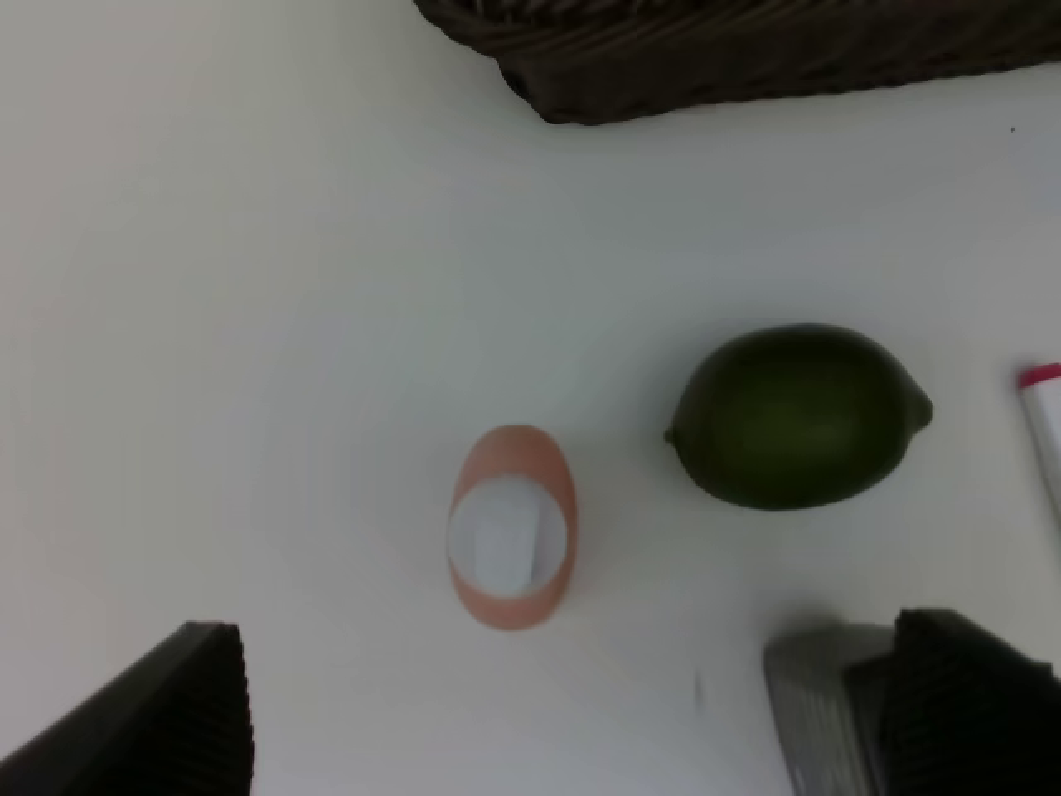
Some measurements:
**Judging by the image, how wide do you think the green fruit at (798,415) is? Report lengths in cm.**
The green fruit at (798,415) has a width of 6.8cm.

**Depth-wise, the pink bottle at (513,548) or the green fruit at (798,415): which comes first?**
Weighing the pink bottle at (513,548) against the green fruit at (798,415) for camera distance, the nearer is the pink bottle.

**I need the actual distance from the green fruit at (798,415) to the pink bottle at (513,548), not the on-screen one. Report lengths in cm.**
The straight-line distance between the green fruit at (798,415) and the pink bottle at (513,548) is 11.0cm.

